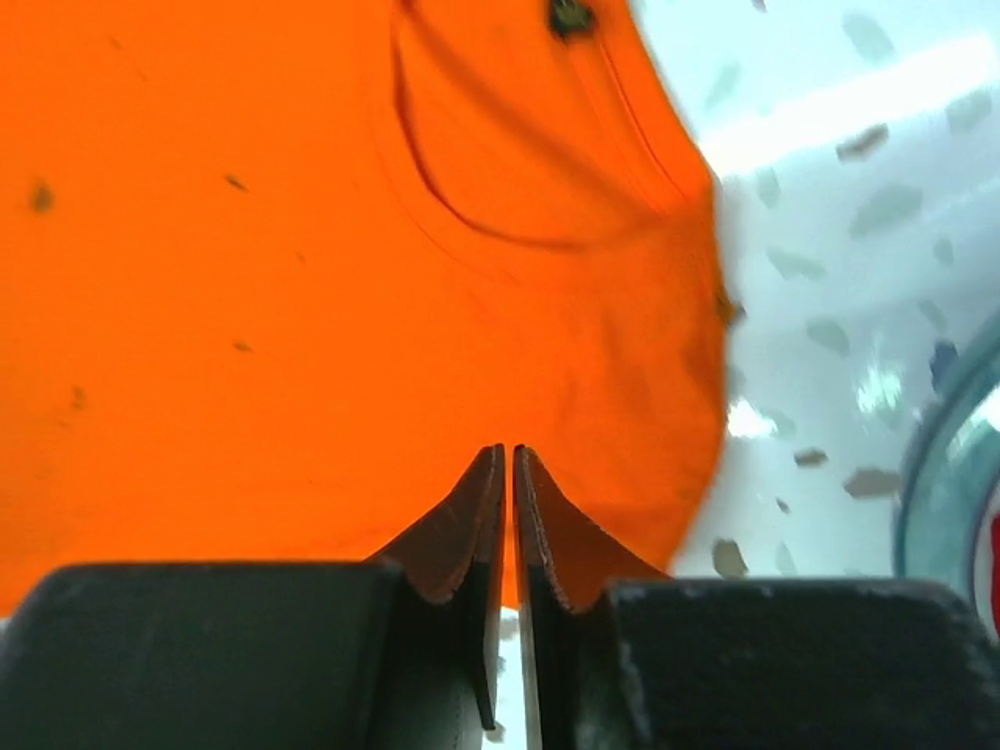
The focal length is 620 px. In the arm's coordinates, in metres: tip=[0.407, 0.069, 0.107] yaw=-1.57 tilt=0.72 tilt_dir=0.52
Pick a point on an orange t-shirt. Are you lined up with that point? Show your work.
Orange t-shirt: at (328, 249)
Where the gripper would land if lowered straight down: (612, 370)
Offset right in the picture ≈ -0.129 m
Offset up in the picture ≈ 0.043 m
Picture right, in the arm's axes = (cos(yaw), sin(yaw)) = (cos(-1.57), sin(-1.57)) = (0.001, -1.000)
Picture up, in the arm's axes = (-sin(yaw), cos(yaw)) = (1.000, 0.001)
Move = offset right * picture right + offset up * picture up = -0.129 * (0.001, -1.000) + 0.043 * (1.000, 0.001) = (0.043, 0.129) m
Goal = tip + move = (0.407, 0.069) + (0.043, 0.129) = (0.450, 0.198) m
Distance to move = sqrt(0.043^2 + 0.129^2) = 0.136 m
Lined up (within 0.02 m)? 0.136 >= 0.02, so no
